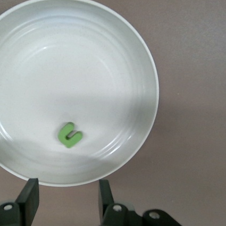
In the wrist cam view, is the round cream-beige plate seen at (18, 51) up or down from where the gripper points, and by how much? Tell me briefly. Around 5 inches up, I think.
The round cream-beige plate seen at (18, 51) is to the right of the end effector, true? no
